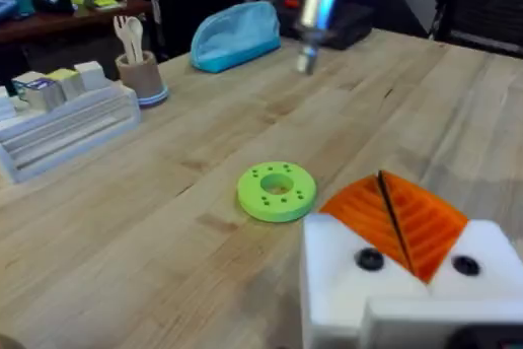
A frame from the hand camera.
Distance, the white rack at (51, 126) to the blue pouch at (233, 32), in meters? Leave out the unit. 0.378
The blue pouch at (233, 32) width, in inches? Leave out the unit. 3.9
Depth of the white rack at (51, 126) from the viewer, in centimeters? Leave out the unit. 46.5
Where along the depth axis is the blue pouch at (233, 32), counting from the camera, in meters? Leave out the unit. 0.713
